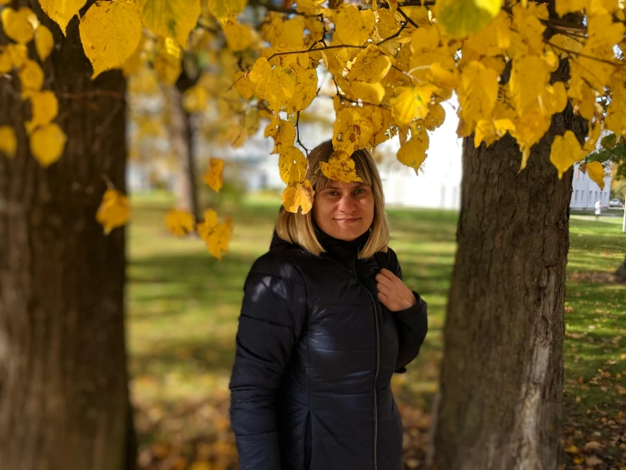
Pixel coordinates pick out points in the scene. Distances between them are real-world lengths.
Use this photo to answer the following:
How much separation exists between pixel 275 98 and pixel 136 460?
268 cm

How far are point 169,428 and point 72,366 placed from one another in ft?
5.40

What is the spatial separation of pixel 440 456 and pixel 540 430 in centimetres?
68

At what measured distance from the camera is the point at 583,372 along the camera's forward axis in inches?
77.4

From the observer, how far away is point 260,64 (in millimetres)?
1227

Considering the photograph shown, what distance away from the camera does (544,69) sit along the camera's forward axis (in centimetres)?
94

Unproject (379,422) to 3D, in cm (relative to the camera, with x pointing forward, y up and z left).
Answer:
(167, -61, -21)

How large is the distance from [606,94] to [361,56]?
2.57 ft

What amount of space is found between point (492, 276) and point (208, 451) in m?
2.55

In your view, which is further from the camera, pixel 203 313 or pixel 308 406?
pixel 203 313

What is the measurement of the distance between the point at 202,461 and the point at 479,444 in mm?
2095

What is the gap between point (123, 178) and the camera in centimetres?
275

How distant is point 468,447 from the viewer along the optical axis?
89.6 inches

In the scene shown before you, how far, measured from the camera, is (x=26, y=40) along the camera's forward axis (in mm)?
1771

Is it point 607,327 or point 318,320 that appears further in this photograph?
point 607,327

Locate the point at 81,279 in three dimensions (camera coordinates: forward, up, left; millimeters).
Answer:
(2602, -224, 1166)

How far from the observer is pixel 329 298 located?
5.29ft

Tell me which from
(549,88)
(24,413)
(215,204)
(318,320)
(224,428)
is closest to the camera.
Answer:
(549,88)

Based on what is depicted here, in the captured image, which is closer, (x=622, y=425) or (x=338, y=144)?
(x=338, y=144)

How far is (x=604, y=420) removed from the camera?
1942 mm

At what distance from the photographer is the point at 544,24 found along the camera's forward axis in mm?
1238

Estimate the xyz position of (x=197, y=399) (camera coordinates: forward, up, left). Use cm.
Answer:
(457, -145, 102)

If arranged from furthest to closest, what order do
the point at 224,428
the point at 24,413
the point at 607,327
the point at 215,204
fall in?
1. the point at 215,204
2. the point at 224,428
3. the point at 24,413
4. the point at 607,327
